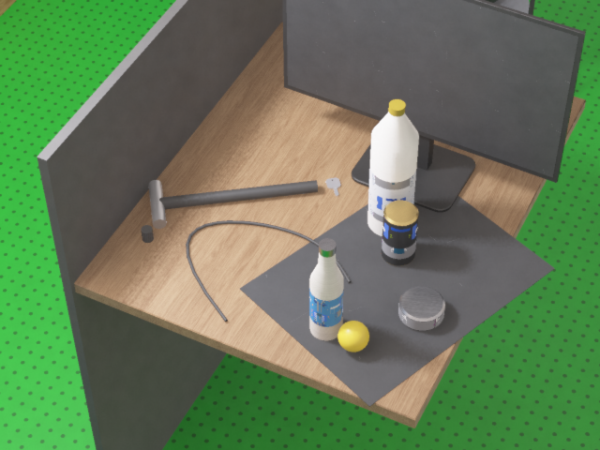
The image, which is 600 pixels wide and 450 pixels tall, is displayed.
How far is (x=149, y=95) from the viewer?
2.682 meters

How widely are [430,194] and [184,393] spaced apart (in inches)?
37.32

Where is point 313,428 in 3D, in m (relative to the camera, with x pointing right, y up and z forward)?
(0.034, -0.504, 3.437)

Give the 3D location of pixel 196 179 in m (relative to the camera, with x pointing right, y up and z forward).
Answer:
(-0.212, 0.093, 2.841)

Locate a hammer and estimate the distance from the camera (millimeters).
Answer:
[219, 197], 2776 millimeters

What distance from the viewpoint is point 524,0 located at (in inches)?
153.21

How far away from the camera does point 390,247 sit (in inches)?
103.96

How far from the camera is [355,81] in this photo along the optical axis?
2749 millimetres

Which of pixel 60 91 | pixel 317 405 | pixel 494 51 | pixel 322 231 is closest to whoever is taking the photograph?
pixel 494 51

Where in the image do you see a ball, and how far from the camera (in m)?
[353, 336], 2.498 m

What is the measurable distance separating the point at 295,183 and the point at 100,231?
404 millimetres

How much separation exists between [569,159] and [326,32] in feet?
5.152

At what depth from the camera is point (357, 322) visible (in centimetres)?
251.9

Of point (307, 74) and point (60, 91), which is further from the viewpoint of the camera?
point (60, 91)

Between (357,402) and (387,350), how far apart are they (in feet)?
0.391

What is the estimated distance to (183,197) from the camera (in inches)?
109.11

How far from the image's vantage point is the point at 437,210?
9.078 feet

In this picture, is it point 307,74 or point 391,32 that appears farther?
point 307,74

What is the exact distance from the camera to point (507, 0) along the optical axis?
3.892 meters
